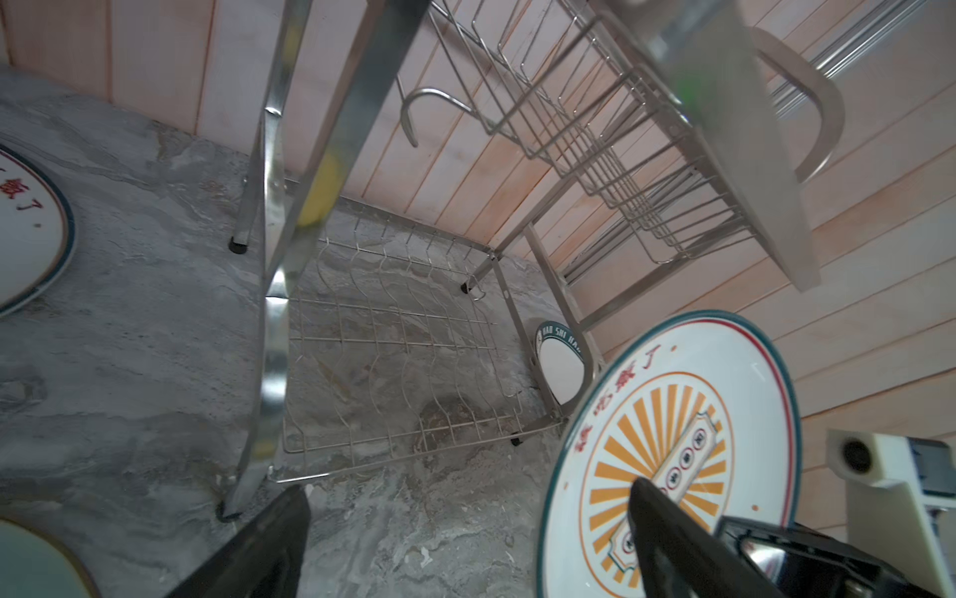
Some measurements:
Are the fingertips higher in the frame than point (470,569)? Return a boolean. true
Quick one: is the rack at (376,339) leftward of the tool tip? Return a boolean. true
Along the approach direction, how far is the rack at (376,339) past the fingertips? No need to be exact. roughly 0.27 meters
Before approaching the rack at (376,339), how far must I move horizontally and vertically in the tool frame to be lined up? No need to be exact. 0.10 meters left, 0.12 meters down
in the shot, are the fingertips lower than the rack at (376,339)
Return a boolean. true
